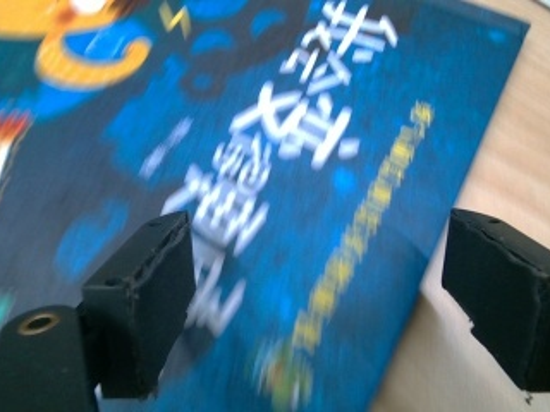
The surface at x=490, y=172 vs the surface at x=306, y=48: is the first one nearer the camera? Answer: yes
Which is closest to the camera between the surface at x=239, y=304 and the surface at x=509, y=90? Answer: the surface at x=239, y=304
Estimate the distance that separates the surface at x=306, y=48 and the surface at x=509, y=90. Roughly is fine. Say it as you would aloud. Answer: eight centimetres
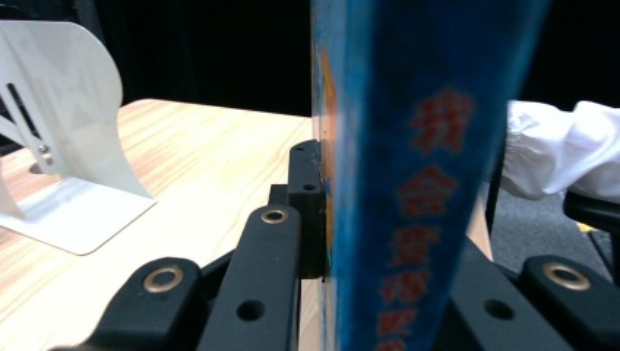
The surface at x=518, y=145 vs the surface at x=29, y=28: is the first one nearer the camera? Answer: no
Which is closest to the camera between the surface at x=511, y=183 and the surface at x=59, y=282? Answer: the surface at x=59, y=282
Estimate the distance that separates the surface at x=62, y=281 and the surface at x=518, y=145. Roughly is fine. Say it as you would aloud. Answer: forty-four centimetres
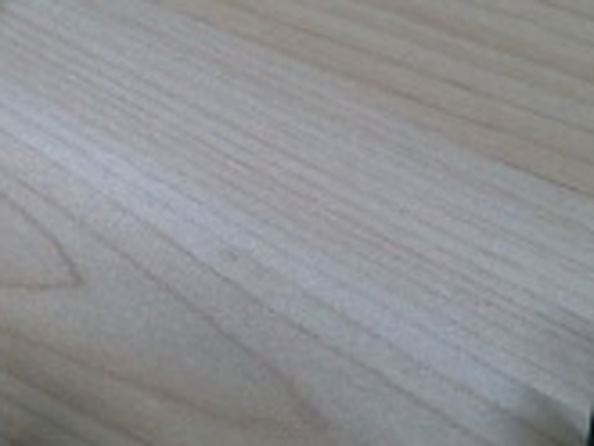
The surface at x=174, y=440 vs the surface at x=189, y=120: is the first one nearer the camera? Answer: yes
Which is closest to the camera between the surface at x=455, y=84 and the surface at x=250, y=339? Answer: the surface at x=250, y=339
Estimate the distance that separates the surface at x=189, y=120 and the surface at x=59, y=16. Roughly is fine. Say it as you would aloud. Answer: three centimetres
